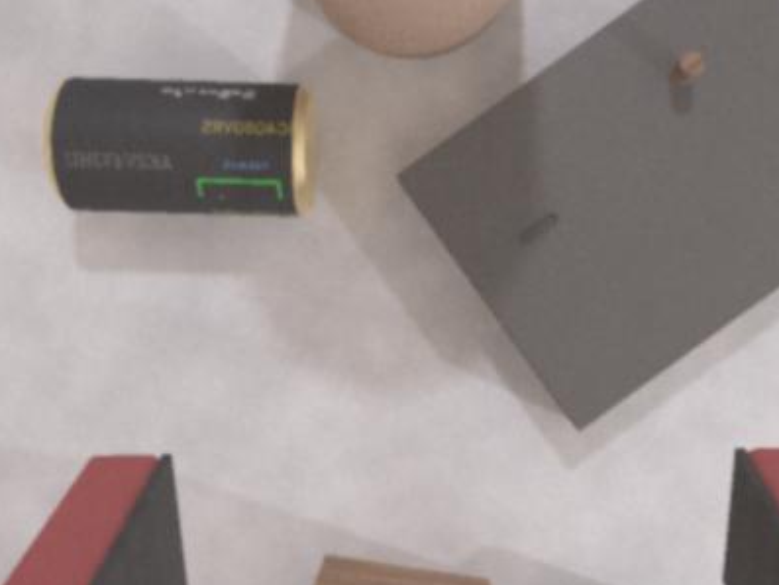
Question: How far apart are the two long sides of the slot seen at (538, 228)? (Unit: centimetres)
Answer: 0.7

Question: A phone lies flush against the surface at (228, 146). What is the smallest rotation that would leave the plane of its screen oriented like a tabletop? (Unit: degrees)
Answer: 4

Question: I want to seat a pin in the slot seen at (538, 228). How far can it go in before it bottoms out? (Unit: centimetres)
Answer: 0.3

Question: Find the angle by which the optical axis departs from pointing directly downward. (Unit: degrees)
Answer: 3

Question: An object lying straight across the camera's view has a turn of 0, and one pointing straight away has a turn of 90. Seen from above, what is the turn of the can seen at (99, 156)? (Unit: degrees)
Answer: 1

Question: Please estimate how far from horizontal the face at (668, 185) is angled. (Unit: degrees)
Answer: 0

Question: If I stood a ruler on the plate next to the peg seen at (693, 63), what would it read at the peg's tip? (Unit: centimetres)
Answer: 2.3

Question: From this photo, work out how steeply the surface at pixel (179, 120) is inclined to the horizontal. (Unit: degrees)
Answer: 16

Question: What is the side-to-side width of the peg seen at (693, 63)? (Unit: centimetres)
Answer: 1.1

